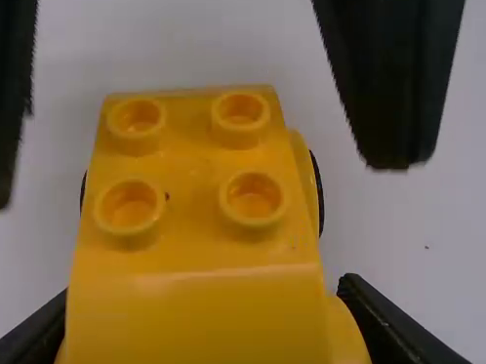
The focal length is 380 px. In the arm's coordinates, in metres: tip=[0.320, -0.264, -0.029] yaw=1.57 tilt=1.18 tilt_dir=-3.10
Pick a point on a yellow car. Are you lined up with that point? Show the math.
Yellow car: at (201, 328)
Where the gripper would land if it went straight down: (216, 299)
Error right in the picture ≈ 0.002 m
Error up in the picture ≈ -0.020 m
Picture right, in the arm's axes = (cos(yaw), sin(yaw)) = (cos(1.57), sin(1.57)) = (0.001, 1.000)
Picture up, in the arm's axes = (-sin(yaw), cos(yaw)) = (-1.000, 0.001)
Move = error right × picture right + error up × picture up = 0.002 × (0.001, 1.000) + (-0.020) × (-1.000, 0.001) = (0.020, 0.002) m
New position = tip + move = (0.320, -0.264) + (0.020, 0.002) = (0.340, -0.262) m
Length of the move = √(0.020² + 0.002²) = 0.02010 m
Lined up (within 0.02 m)? 0.02010 ≥ 0.02, so no
